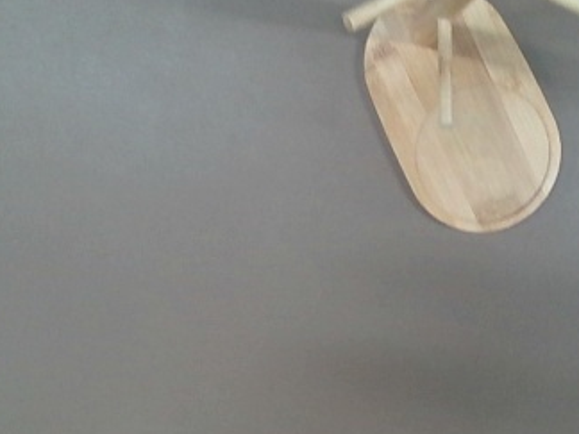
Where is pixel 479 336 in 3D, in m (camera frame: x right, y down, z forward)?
(0.177, 0.111, 0.628)

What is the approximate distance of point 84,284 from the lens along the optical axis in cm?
63.3

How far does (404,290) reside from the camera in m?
0.63

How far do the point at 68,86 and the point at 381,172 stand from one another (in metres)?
0.28

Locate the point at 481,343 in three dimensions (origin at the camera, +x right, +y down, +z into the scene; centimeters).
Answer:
(17.9, 11.8, 62.9)

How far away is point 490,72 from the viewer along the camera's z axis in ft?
1.97

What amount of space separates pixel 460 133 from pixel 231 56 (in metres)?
0.21

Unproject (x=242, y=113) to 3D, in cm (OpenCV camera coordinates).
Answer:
(-4.1, -8.9, 61.9)

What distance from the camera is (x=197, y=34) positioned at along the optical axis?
2.016ft

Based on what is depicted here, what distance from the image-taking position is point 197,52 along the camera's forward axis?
0.62 metres

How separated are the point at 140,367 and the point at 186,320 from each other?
0.205 ft

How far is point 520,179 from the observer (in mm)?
609

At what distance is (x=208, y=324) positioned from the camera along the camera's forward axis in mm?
634

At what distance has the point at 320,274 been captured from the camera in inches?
24.71

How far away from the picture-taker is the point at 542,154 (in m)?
0.61

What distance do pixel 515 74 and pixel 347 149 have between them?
0.16 m

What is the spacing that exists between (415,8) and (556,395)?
1.233 ft

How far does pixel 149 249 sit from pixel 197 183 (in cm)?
7.4
